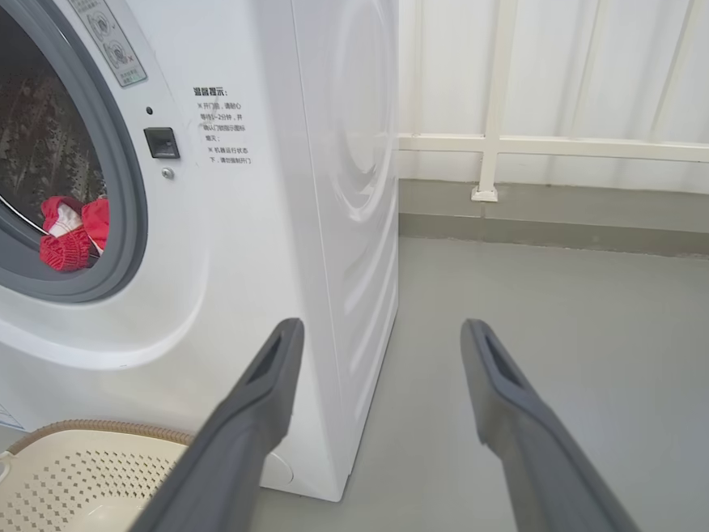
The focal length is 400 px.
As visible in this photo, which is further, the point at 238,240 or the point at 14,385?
the point at 14,385

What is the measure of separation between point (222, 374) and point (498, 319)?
559 mm

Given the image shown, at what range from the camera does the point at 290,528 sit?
0.48m

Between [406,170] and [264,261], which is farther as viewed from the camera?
[406,170]

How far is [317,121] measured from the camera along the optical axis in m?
0.29

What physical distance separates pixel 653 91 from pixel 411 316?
788 millimetres

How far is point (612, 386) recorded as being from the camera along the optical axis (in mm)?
614

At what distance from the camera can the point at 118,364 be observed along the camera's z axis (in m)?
0.42

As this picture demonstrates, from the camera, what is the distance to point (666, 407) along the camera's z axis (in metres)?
0.57

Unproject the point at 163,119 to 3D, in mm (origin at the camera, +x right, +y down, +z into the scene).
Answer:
(-128, -98, 269)

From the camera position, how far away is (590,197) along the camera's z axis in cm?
103.7

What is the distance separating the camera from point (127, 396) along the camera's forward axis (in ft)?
1.48

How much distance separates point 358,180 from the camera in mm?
415

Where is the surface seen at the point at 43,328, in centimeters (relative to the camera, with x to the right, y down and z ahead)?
(-35.1, 7.0, 45.2)

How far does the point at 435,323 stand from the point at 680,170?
829 mm

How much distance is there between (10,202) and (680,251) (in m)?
1.25

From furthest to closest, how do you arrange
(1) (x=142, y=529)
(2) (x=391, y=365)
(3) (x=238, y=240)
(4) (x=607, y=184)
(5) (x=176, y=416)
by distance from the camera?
(4) (x=607, y=184) > (2) (x=391, y=365) > (5) (x=176, y=416) > (3) (x=238, y=240) > (1) (x=142, y=529)

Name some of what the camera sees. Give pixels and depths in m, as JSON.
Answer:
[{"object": "white railed wall", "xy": [621, 149], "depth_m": 0.947}]
